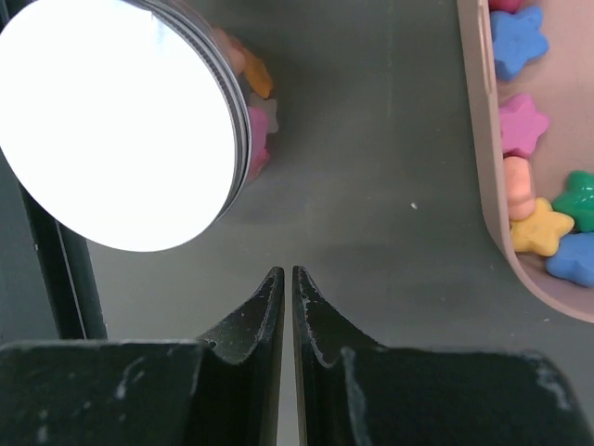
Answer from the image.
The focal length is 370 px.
In this picture, how far from the camera is the surface at (84,65), in cm?
Answer:
About 10.3 cm.
how far between the surface at (478,248) and the surface at (493,13)
Answer in cm.
Answer:
About 9.4 cm.
Which one is more distant from the lens: the surface at (530,266) or the surface at (204,302)?
Answer:
The surface at (204,302).
In three-dimensional space, how far apart are the surface at (204,302) and the surface at (309,212), in cm?
Answer:
About 8.6 cm.
Does the surface at (45,38) appear closer to the camera than the surface at (478,248) in this picture? Yes or no?
Answer:
Yes.
What's the z-distance of the surface at (309,212) from the camera, in cm?
Answer:
About 18.1 cm.
